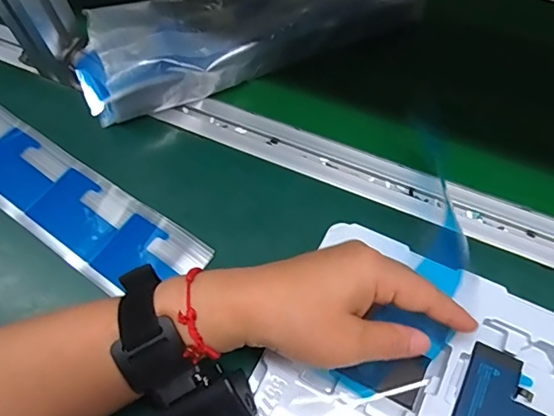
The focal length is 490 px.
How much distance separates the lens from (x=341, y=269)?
25.9 cm

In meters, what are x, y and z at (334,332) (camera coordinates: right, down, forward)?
(0.031, 0.065, 0.254)

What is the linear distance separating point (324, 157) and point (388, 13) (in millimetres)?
158

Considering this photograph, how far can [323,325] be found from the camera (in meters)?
0.252

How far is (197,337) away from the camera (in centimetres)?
26.0

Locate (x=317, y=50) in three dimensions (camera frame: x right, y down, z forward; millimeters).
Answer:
(38, -148, 452)

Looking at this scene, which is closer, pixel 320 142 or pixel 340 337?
pixel 340 337

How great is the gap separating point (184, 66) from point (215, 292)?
216 mm

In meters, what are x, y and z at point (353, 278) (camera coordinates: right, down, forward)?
(0.040, 0.037, 0.255)

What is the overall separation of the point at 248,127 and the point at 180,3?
4.97 inches

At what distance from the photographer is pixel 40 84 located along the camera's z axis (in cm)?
46.7

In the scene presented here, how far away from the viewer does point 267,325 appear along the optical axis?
0.845 feet

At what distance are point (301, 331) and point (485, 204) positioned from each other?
0.667 ft

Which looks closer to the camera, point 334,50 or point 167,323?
point 167,323

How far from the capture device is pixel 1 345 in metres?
0.269

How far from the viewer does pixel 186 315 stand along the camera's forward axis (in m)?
0.257

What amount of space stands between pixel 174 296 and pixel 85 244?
21.4cm

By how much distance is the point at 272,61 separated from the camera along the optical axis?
1.440 feet

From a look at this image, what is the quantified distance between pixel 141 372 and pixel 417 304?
0.156 metres

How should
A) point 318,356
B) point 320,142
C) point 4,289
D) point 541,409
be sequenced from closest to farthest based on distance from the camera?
point 318,356 < point 541,409 < point 4,289 < point 320,142

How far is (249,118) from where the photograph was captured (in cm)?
43.7

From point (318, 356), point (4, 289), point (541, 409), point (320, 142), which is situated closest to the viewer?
point (318, 356)
